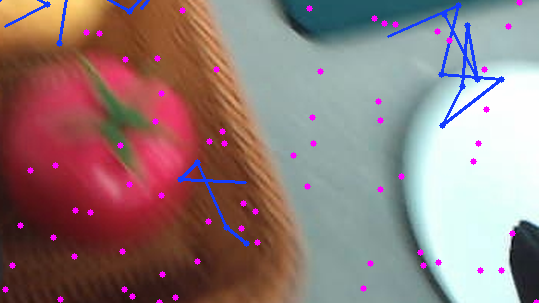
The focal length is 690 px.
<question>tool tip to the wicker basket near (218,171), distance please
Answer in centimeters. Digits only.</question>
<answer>20</answer>
